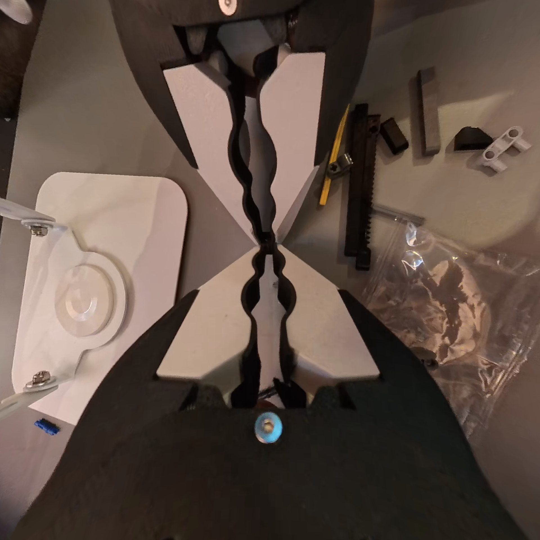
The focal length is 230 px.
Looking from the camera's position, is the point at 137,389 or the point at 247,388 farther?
the point at 247,388

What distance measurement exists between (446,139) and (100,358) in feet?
1.027

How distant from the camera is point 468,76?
0.143 metres

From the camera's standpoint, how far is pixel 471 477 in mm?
45

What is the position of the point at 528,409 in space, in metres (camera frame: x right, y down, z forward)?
(0.149, 0.080, 0.130)

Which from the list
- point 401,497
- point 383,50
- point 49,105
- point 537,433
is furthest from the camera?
point 49,105

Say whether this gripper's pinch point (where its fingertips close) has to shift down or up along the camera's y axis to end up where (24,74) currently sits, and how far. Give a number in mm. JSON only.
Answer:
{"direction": "up", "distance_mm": 189}

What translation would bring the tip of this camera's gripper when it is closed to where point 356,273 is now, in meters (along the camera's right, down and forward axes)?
(0.059, 0.018, 0.004)

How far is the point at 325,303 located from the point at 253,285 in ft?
0.105

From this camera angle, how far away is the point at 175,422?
0.164 feet

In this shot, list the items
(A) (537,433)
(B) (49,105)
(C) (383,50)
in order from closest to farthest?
(A) (537,433)
(C) (383,50)
(B) (49,105)

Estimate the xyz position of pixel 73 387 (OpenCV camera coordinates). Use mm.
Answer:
(-179, 107, 206)

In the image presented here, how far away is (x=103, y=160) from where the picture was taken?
211mm

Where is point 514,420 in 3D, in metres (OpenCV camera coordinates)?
(0.142, 0.087, 0.132)

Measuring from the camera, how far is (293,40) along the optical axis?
0.278 feet

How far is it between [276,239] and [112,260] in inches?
6.00

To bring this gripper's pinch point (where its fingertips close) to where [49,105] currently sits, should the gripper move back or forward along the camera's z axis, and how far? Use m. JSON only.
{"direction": "forward", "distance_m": 0.077}

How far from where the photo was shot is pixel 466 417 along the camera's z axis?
0.136m

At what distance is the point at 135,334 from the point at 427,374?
0.206 metres

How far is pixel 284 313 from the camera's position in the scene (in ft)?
0.547

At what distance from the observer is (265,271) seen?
0.171m

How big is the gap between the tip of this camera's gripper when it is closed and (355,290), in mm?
66

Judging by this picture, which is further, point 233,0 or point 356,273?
point 356,273

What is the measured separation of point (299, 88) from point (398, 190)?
99 mm

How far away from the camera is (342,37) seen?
0.078 meters

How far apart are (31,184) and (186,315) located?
11.02 inches
